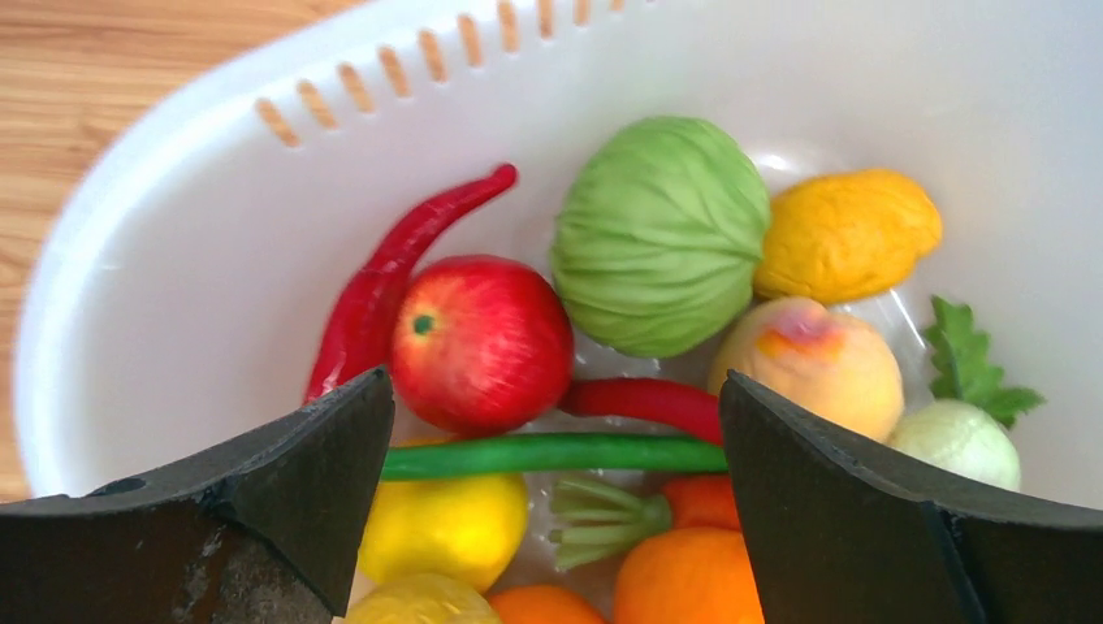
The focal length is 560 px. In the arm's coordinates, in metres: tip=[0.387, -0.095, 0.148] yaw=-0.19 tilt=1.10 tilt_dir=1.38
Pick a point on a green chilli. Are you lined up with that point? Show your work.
Green chilli: at (559, 454)
Spot straight below the gripper: (552, 402)
Gap right in the image: about 0.003 m
Gap up in the image: about -0.021 m
Image right, in the arm's axes = (cos(yaw), sin(yaw)) = (cos(-0.19), sin(-0.19)) = (0.982, -0.189)
Image up, in the arm's axes = (-sin(yaw), cos(yaw)) = (0.189, 0.982)
Move = gap right * image right + gap up * image up = 0.003 * (0.982, -0.189) + (-0.021) * (0.189, 0.982) = (-0.001, -0.021) m
Goal = tip + move = (0.387, -0.095) + (-0.001, -0.021) = (0.386, -0.116) m
Distance to move = sqrt((-0.001)^2 + (-0.021)^2) = 0.021 m
Lined up (within 0.02 m)? 0.021 >= 0.02, so no
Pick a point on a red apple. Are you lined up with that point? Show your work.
Red apple: at (481, 341)
Spot straight below the gripper: (552, 402)
Gap right in the image: about -0.027 m
Gap up in the image: about 0.020 m
Image right, in the arm's axes = (cos(yaw), sin(yaw)) = (cos(-0.19), sin(-0.19)) = (0.982, -0.189)
Image up, in the arm's axes = (-sin(yaw), cos(yaw)) = (0.189, 0.982)
Move = gap right * image right + gap up * image up = -0.027 * (0.982, -0.189) + 0.020 * (0.189, 0.982) = (-0.023, 0.025) m
Goal = tip + move = (0.387, -0.095) + (-0.023, 0.025) = (0.364, -0.070) m
Distance to move = sqrt((-0.023)^2 + 0.025^2) = 0.034 m
Lined up (within 0.02 m)? 0.034 >= 0.02, so no
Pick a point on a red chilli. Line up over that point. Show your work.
Red chilli: at (390, 273)
Spot straight below the gripper: (552, 402)
Gap right in the image: about -0.060 m
Gap up in the image: about 0.043 m
Image right, in the arm's axes = (cos(yaw), sin(yaw)) = (cos(-0.19), sin(-0.19)) = (0.982, -0.189)
Image up, in the arm's axes = (-sin(yaw), cos(yaw)) = (0.189, 0.982)
Move = gap right * image right + gap up * image up = -0.060 * (0.982, -0.189) + 0.043 * (0.189, 0.982) = (-0.051, 0.054) m
Goal = tip + move = (0.387, -0.095) + (-0.051, 0.054) = (0.336, -0.041) m
Distance to move = sqrt((-0.051)^2 + 0.054^2) = 0.074 m
Lined up already (within 0.02 m)? 0.074 >= 0.02, so no
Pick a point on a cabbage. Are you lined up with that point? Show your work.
Cabbage: at (661, 234)
Spot straight below the gripper: (552, 402)
Gap right in the image: about 0.036 m
Gap up in the image: about 0.056 m
Image right, in the arm's axes = (cos(yaw), sin(yaw)) = (cos(-0.19), sin(-0.19)) = (0.982, -0.189)
Image up, in the arm's axes = (-sin(yaw), cos(yaw)) = (0.189, 0.982)
Move = gap right * image right + gap up * image up = 0.036 * (0.982, -0.189) + 0.056 * (0.189, 0.982) = (0.046, 0.048) m
Goal = tip + move = (0.387, -0.095) + (0.046, 0.048) = (0.433, -0.047) m
Distance to move = sqrt(0.046^2 + 0.048^2) = 0.066 m
Lined up (within 0.02 m)? 0.066 >= 0.02, so no
